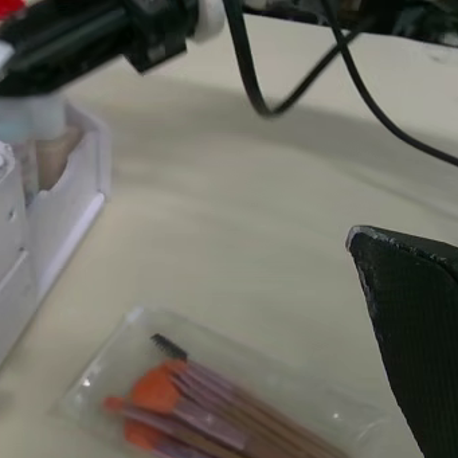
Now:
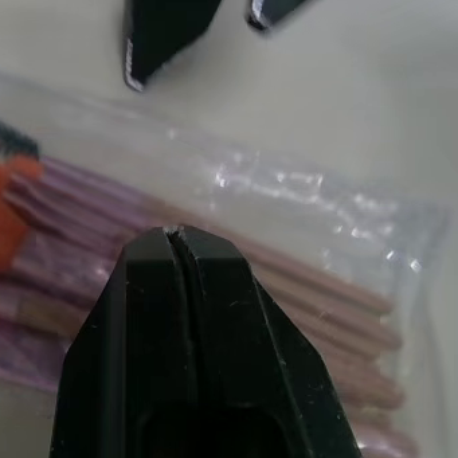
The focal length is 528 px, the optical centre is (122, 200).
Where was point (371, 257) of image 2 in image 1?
[343, 431]
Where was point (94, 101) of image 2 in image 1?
[216, 331]
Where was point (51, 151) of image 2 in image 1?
[193, 357]
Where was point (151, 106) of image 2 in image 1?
[244, 337]
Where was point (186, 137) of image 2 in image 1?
[259, 356]
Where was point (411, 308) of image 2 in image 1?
out of view
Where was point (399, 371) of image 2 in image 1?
out of view
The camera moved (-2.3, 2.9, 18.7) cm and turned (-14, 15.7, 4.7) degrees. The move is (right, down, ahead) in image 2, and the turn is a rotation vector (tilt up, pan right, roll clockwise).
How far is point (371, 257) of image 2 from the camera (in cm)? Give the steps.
Same point in image 1: (343, 431)
Lens distortion: too large to triangulate
Depth ≈ 14.1 cm
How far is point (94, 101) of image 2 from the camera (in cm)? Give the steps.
Same point in image 1: (216, 331)
Lens distortion: small
With the camera's turn undone = (216, 331) rotated by (14, -15.7, -4.7) degrees = (74, 196)
Shift in y = 196 - 101 = 95 px
Pixels from centre = 196 - 200 = -4 px
Depth = (focal length * move down - pixels from centre * move ahead) / shift = (528 * 2.9 - (-4) * 18.7) / 95 = (1531.2 - (-74.8)) / 95 = 1606 / 95 = 16.9 cm
